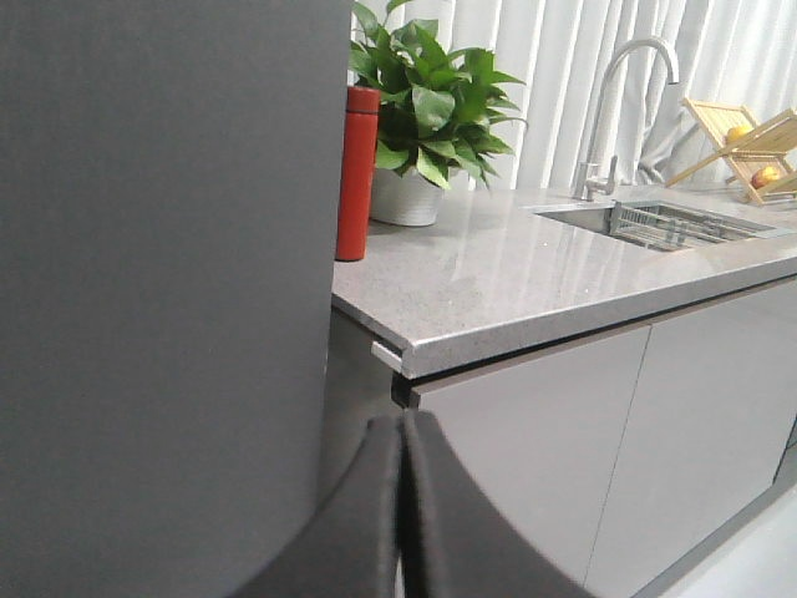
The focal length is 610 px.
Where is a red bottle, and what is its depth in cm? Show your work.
Position in the image: (358, 175)
Opposite edges: (351, 260), (364, 88)
Size in pixels = √((364 − 351)² + (260 − 88)²) = 172 px
Actual size ≈ 23.5 cm
Distance from the camera = focal length × actual size ÷ size in pixels = 610 × 23.5 ÷ 172 = 83.3 cm
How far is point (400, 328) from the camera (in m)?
0.662
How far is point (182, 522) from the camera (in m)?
0.466
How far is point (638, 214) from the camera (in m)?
1.584
